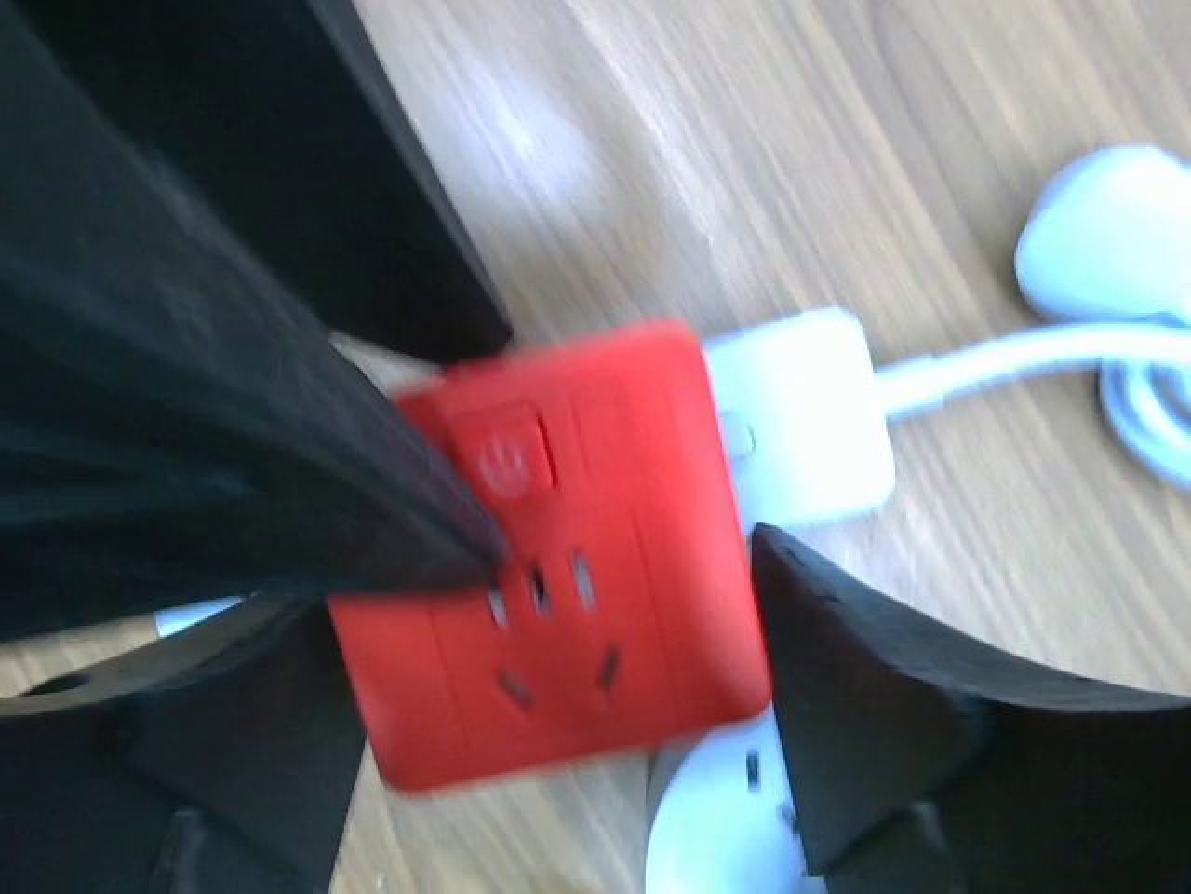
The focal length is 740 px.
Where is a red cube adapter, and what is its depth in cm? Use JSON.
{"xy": [615, 637], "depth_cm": 10.4}
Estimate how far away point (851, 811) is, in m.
0.092
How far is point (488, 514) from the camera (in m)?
0.097
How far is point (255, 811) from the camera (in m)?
0.090
